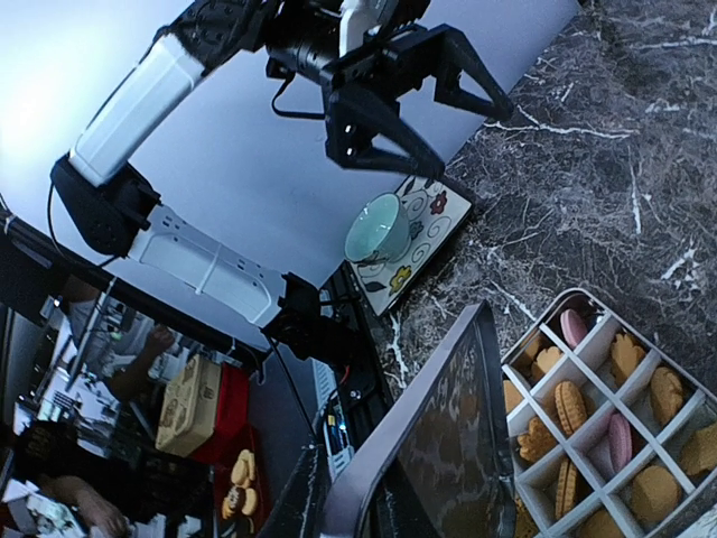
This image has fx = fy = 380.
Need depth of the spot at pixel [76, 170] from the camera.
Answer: 12.7 inches
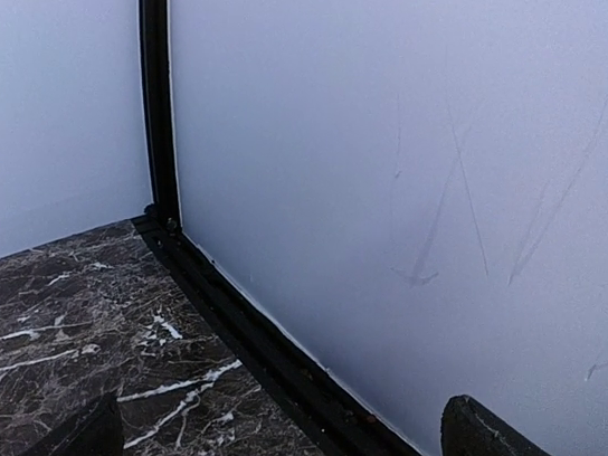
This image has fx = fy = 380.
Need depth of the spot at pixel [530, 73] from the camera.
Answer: 5.4 inches
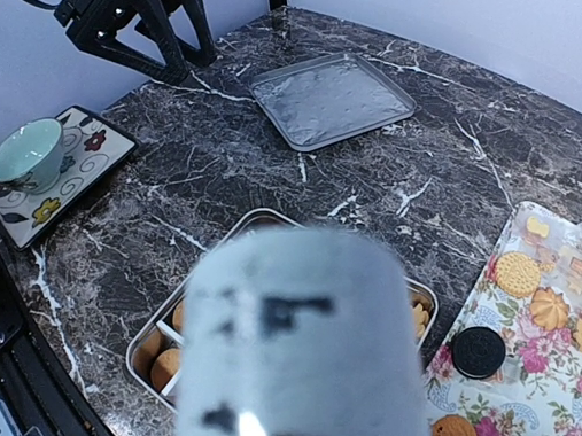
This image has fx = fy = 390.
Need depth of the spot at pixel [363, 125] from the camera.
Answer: 19.1 inches
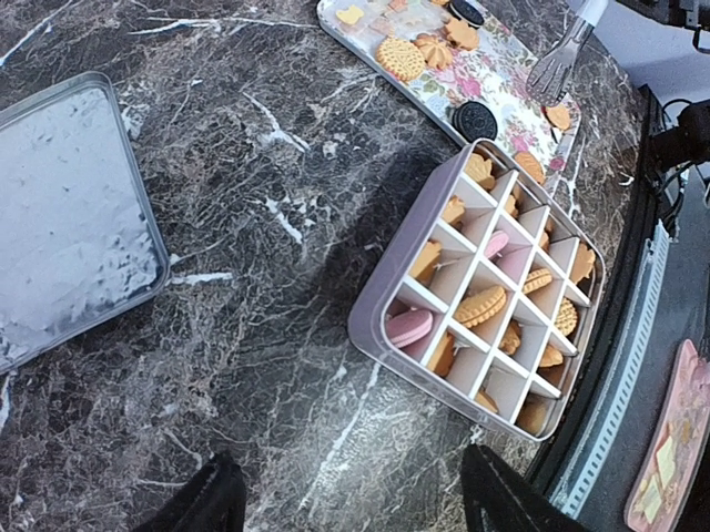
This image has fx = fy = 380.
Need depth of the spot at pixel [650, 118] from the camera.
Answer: 20.4 inches
